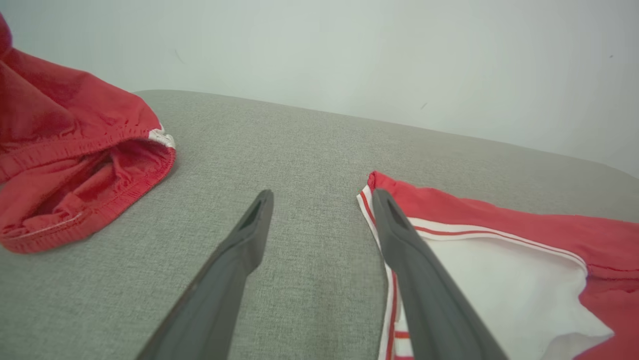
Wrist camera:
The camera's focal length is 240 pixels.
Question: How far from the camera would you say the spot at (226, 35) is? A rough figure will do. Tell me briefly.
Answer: Its depth is about 511 mm.

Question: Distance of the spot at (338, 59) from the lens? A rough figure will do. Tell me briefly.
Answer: I'd estimate 534 mm.

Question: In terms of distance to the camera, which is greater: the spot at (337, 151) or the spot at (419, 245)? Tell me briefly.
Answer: The spot at (337, 151), I'd say.

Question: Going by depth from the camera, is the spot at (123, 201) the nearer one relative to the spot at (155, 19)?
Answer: Yes.

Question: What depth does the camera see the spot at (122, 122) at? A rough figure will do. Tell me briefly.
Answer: It's 218 mm away.

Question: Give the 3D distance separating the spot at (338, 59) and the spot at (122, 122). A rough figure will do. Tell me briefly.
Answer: About 448 mm.

